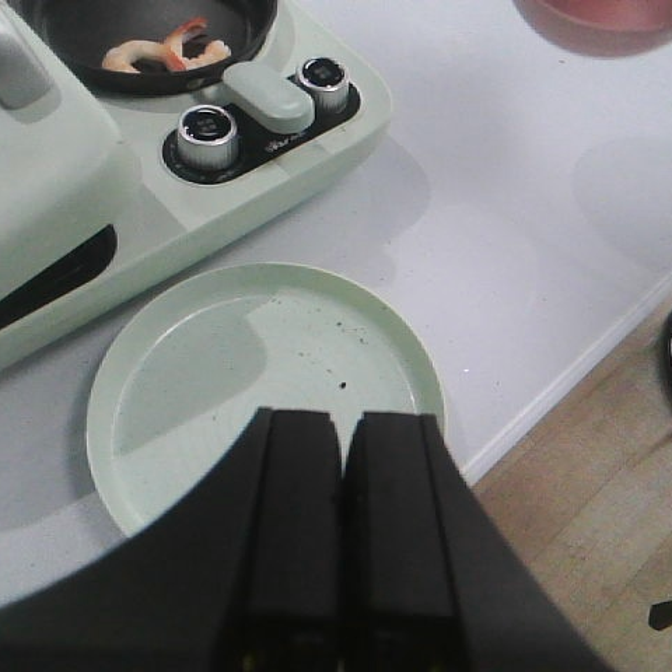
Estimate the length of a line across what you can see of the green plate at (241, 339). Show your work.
Physical span ≈ 18.0 cm
Edges: (87, 430), (404, 322)
Span in the image = √((404 - 87)² + (430 - 322)²) = 335 px
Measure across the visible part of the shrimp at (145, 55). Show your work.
Physical span ≈ 4.4 cm
Edges: (103, 58), (176, 54)
Span in the image = √((176 - 103)² + (58 - 54)²) = 73 px
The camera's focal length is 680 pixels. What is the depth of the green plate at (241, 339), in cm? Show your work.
Distance from the camera = focal length × physical span / span in the image = 680 × 18.0 / 335 = 36.5 cm
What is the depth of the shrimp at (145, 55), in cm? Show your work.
Distance from the camera = focal length × physical span / span in the image = 680 × 4.4 / 73 = 41.0 cm
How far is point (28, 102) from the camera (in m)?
0.302
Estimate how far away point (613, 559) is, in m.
1.164
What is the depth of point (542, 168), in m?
0.513
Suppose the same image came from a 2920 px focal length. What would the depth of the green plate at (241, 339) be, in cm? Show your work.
Distance from the camera = focal length × physical span / span in the image = 2920 × 18.0 / 335 = 156.9 cm
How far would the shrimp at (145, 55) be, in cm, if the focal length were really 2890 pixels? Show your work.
Distance from the camera = focal length × physical span / span in the image = 2890 × 4.4 / 73 = 174.2 cm
